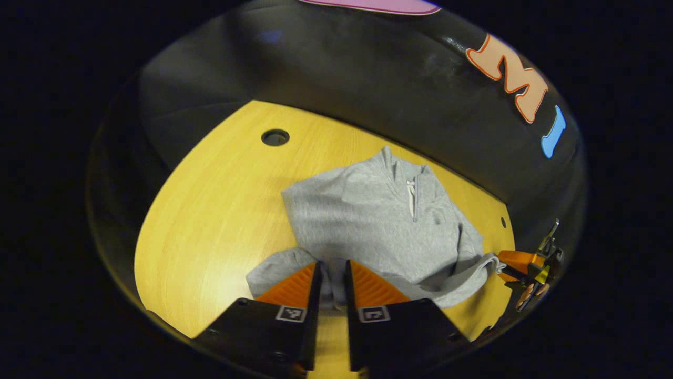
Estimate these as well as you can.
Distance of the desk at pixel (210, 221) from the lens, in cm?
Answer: That's 17.9 cm.
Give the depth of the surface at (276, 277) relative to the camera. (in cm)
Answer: Maybe 15.0 cm.
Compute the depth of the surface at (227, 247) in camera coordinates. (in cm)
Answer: About 16.9 cm from the camera.
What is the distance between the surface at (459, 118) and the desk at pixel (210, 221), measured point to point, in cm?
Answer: About 54.1 cm.
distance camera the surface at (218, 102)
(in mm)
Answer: It's 307 mm away.
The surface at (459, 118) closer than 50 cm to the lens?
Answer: Yep
